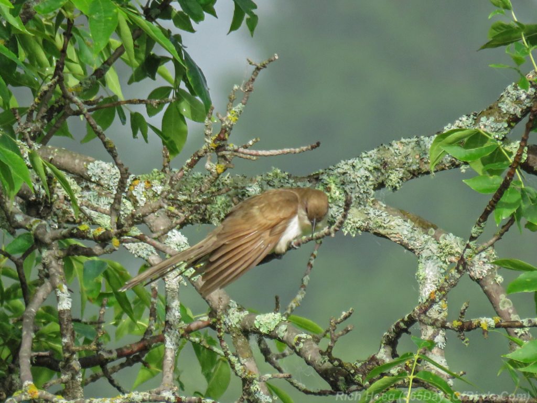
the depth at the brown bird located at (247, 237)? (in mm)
1199mm.
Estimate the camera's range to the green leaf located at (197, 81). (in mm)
1154mm.
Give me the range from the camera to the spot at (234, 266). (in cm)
114.8cm.
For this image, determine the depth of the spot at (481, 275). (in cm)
121.5cm.
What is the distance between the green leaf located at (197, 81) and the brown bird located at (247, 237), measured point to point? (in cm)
19.2cm.
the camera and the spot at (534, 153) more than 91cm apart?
Yes.
